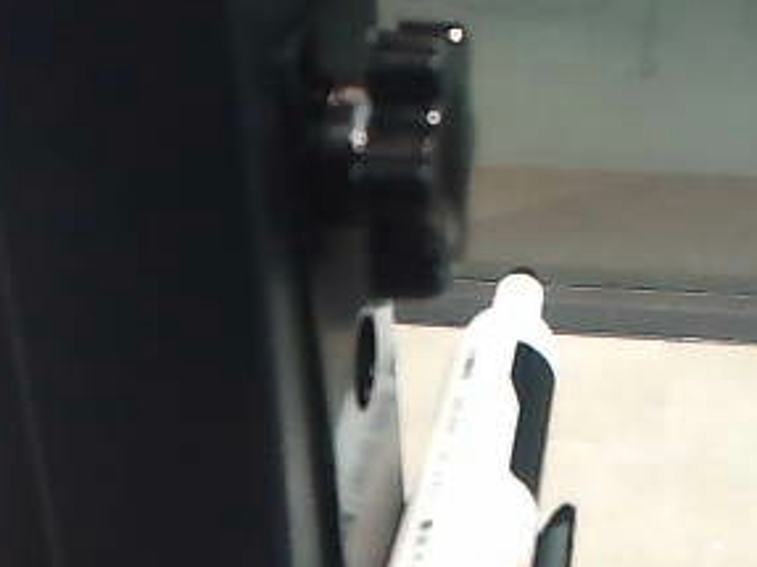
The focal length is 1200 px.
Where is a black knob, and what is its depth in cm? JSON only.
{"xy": [402, 127], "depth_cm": 8.9}
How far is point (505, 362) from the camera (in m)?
0.149
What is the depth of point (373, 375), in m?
0.118
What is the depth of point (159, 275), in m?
0.087
